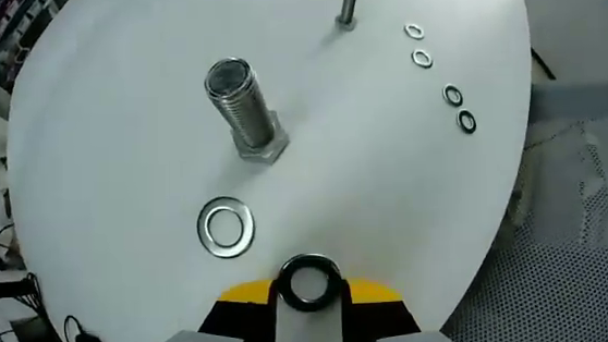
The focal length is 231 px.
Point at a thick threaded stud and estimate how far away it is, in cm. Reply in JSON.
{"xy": [242, 109], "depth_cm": 8.1}
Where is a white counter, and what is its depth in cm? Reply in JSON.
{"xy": [117, 120], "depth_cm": 14.1}
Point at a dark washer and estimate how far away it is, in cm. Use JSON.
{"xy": [308, 282], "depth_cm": 12.2}
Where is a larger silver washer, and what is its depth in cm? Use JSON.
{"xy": [226, 226], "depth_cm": 12.8}
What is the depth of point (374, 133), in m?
0.137
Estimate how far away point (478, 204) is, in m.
0.129
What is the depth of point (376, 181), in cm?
13.2
